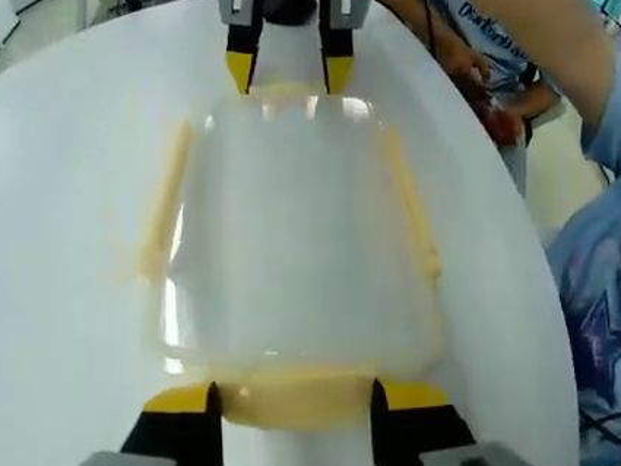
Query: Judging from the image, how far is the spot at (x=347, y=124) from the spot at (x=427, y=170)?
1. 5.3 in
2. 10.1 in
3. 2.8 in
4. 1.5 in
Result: 3.
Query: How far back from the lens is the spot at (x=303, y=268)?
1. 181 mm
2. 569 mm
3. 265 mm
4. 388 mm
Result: 1.
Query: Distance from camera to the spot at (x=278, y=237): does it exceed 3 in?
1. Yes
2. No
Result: 1.
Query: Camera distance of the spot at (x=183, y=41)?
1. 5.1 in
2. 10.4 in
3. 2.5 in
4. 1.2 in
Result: 2.
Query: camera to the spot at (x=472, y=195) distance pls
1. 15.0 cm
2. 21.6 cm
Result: 2.
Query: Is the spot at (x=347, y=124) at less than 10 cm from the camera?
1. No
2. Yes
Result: 1.
